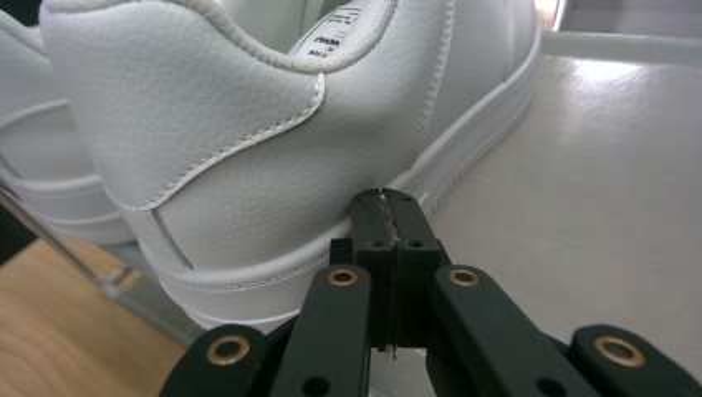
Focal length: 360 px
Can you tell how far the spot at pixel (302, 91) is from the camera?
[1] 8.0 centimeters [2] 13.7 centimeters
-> 1
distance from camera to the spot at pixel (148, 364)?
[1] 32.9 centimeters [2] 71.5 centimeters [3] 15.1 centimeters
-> 1
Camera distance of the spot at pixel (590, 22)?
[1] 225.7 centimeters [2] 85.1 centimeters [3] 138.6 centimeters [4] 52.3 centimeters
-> 3
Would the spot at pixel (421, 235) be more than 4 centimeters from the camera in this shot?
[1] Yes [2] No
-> 1
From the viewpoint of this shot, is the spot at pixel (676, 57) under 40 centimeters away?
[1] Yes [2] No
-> 1
